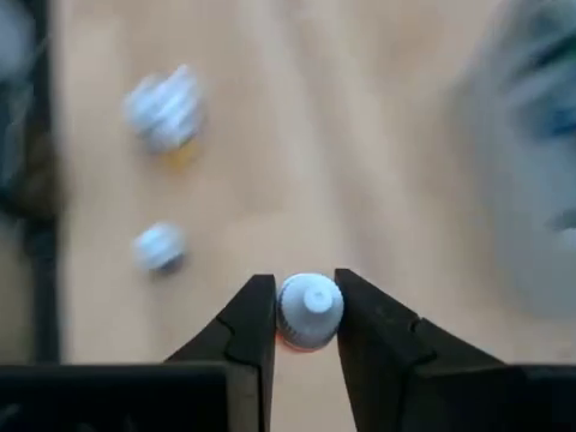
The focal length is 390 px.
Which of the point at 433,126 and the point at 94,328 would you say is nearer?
the point at 94,328

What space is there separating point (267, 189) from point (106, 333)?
123 mm

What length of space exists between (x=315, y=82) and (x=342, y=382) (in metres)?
0.198

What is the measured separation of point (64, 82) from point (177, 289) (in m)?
0.161

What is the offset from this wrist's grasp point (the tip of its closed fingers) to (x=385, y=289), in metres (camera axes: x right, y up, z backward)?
(0.053, -0.025, -0.124)

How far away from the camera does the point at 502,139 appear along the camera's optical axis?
0.928 ft

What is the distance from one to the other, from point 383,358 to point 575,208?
270 mm

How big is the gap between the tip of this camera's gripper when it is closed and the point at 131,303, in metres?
0.137

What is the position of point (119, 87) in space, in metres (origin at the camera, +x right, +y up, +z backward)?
(-0.114, 0.087, -0.256)

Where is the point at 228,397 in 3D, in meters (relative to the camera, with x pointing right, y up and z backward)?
(-0.006, -0.017, -0.037)

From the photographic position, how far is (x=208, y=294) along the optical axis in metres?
0.217

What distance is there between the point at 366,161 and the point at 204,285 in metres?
0.132

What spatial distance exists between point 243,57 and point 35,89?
0.141 m

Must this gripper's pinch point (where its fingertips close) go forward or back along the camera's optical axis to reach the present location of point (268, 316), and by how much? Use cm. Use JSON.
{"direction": "back", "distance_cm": 3.3}

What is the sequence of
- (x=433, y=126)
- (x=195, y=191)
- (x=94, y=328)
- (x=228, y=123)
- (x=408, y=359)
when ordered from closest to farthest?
(x=408, y=359) → (x=94, y=328) → (x=195, y=191) → (x=228, y=123) → (x=433, y=126)

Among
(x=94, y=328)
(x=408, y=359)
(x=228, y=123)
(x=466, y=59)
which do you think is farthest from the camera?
(x=466, y=59)

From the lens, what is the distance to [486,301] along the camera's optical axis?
9.44 inches

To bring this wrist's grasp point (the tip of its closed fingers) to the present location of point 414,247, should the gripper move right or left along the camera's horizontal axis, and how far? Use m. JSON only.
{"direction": "right", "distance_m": 0.074}

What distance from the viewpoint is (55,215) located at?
0.217 m

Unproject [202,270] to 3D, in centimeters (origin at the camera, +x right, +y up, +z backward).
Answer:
(-4.9, -3.1, -22.1)

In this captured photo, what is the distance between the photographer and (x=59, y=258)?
21.1 centimetres

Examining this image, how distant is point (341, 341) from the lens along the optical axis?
3.65 inches

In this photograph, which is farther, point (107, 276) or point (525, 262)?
point (525, 262)

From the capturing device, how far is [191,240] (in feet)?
0.743

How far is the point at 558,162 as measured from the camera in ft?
0.927

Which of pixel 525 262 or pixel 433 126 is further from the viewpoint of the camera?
pixel 433 126

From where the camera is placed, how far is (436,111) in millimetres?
287
